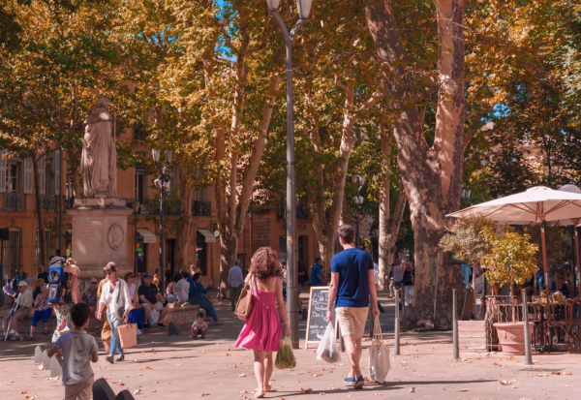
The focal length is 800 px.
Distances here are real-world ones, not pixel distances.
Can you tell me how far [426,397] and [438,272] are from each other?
8.08m

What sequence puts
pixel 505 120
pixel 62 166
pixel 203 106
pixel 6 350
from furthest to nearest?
pixel 62 166, pixel 505 120, pixel 203 106, pixel 6 350

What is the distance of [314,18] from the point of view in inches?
819

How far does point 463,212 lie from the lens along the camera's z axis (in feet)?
47.4

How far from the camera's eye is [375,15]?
666 inches

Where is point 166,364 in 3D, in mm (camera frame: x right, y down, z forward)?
(-1898, 2512, 12141)

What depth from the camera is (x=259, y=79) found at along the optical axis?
27.4 m

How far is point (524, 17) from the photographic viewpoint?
24344 millimetres

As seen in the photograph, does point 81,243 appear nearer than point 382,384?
No

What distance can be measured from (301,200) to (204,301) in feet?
126

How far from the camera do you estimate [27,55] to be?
2897 centimetres

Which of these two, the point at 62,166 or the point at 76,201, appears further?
the point at 62,166

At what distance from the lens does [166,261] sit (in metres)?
47.7

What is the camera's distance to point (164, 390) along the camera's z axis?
946 cm

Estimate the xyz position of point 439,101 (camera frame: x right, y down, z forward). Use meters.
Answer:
(3.13, -2.08, 16.75)

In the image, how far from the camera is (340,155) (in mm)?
32094

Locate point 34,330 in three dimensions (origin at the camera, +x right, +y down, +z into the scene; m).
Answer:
(-5.50, 2.81, 17.09)

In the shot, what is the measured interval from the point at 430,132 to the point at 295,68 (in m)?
15.3

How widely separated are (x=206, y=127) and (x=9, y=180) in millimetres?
15699

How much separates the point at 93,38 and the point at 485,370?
72.0ft

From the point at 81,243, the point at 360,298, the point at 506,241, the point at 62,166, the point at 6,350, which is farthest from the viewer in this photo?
the point at 62,166

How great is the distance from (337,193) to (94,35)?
1179 centimetres

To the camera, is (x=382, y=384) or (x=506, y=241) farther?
(x=506, y=241)
